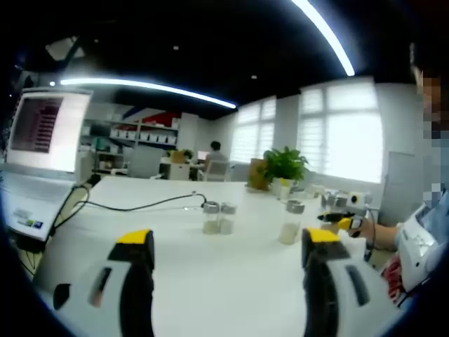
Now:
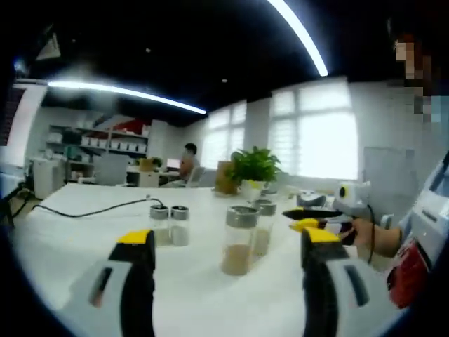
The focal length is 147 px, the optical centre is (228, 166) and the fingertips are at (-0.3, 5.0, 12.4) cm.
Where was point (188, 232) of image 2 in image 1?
[231, 223]
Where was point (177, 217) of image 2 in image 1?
[226, 212]
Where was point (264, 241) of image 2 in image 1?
[293, 234]
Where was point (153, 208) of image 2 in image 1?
[207, 204]
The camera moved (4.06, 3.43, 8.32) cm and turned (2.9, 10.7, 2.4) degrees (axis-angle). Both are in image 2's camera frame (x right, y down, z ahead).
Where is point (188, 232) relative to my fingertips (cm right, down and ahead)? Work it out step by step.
Same point in image 1: (231, 223)
Lens distortion: too large to triangulate
Depth ≈ 31.3 cm
Right of the camera ≈ -9.5 cm
Down from the camera ≈ 15.4 cm
From the fingertips = (right, down, depth) - fingertips = (-9.5, 15.4, 31.3) - (-0.3, 5.0, 12.4) = (-9.2, 10.4, 18.9) cm
Between the fingers? no
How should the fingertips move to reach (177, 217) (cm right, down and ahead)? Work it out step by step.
Same point in image 1: (226, 212)
Lens distortion: too large to triangulate
Depth ≈ 29.8 cm
Right of the camera ≈ -11.2 cm
Down from the camera ≈ 11.3 cm
From the fingertips = (right, down, depth) - fingertips = (-11.2, 11.3, 29.8) - (-0.3, 5.0, 12.4) = (-10.9, 6.3, 17.4) cm
Between the fingers? no
